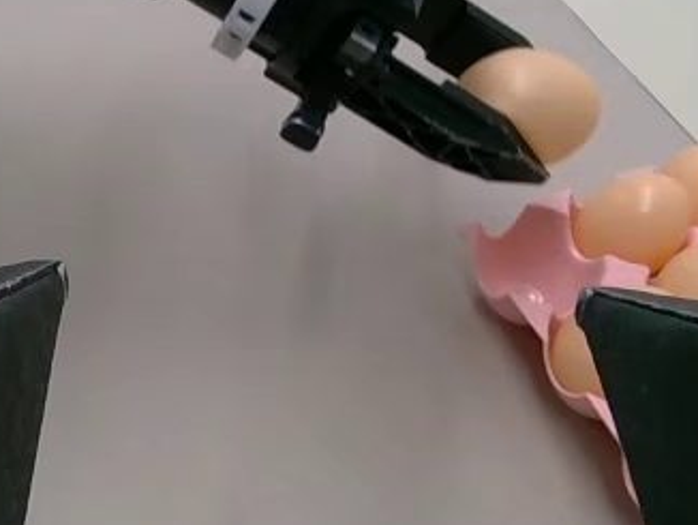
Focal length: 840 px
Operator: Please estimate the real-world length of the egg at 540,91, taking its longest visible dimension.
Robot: around 4.7 centimetres
